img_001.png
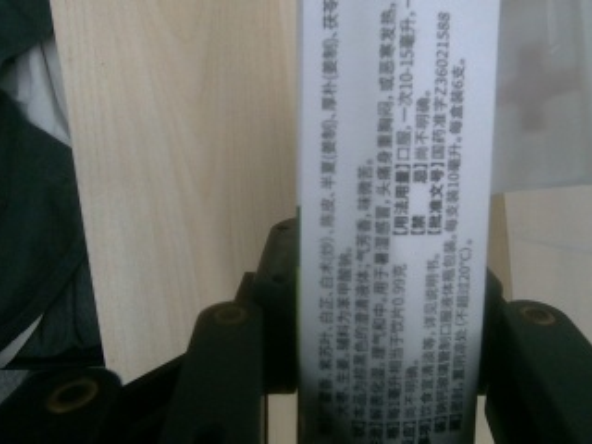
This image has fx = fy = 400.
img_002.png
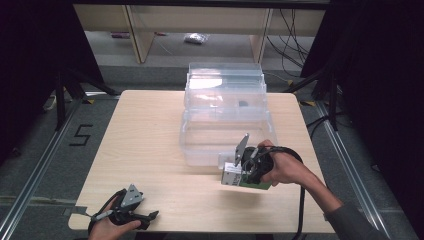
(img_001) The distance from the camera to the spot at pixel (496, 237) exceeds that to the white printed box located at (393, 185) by 15.0 centimetres.
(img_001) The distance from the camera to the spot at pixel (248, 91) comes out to 20.3 centimetres.
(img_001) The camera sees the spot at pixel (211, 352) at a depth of 6.4 centimetres.
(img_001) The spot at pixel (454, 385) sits 6.7 centimetres from the camera.
